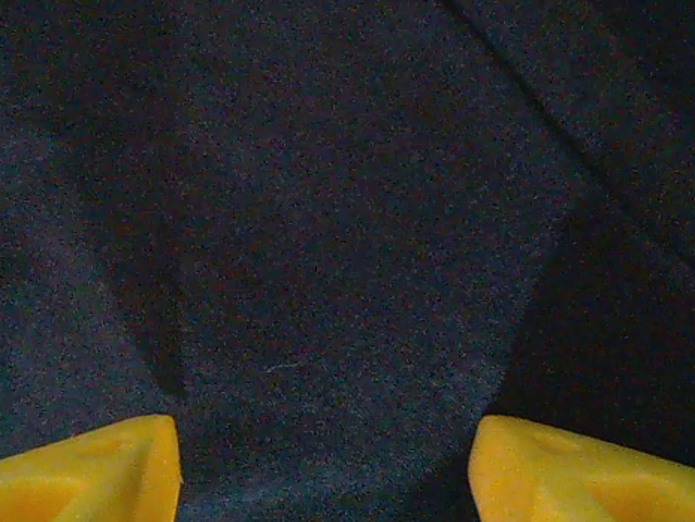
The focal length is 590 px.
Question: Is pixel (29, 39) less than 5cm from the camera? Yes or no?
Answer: no

